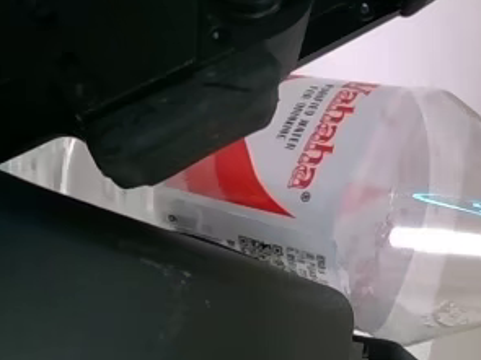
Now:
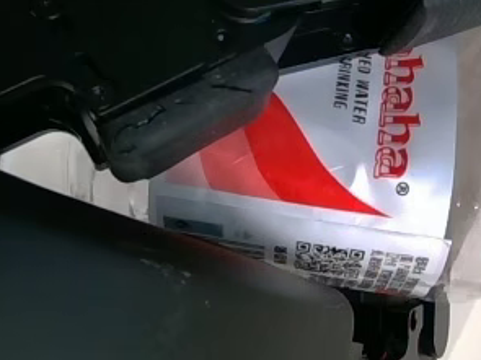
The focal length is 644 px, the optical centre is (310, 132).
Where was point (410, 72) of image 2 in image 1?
moved
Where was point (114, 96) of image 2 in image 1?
on the gripper
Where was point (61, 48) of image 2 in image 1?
on the gripper
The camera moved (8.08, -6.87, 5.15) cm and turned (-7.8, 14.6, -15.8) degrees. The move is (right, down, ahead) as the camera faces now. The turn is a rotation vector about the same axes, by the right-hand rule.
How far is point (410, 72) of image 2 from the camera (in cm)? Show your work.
In image 1: it moved, so can't triangulate
Depth ~ 10.5 cm
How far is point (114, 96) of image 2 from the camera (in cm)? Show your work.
In image 1: it moves with the camera, so can't triangulate
Depth ~ 7.2 cm
